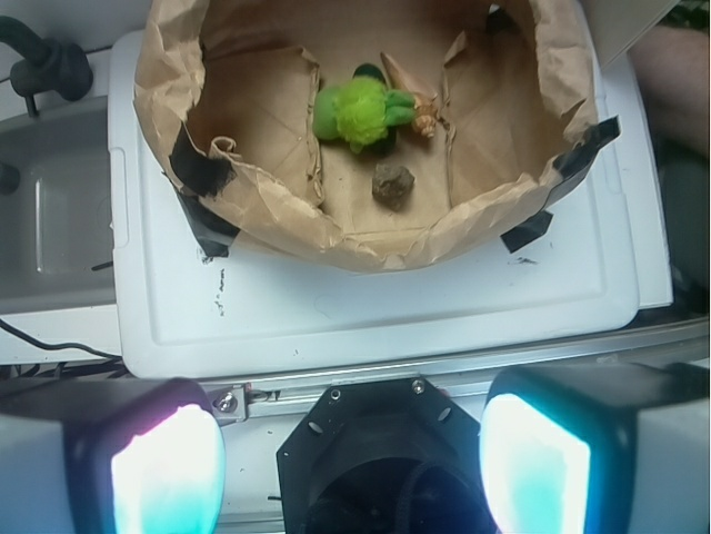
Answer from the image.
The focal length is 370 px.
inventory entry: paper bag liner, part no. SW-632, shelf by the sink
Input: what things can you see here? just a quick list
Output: paper bag, bright green object, shell, brownish lump, white lid, sink, faucet
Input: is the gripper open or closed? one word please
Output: open
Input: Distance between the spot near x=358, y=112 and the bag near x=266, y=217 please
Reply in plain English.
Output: approx 0.125 meters
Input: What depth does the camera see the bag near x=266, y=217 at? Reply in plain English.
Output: Roughly 0.162 meters from the viewpoint.
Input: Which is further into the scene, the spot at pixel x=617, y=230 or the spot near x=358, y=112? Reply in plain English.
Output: The more distant is the spot at pixel x=617, y=230.
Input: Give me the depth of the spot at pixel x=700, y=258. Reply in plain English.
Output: I'd estimate 0.279 meters.
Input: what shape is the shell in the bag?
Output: it's a spiral that tapers to a point.
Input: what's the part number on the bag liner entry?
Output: SW-632
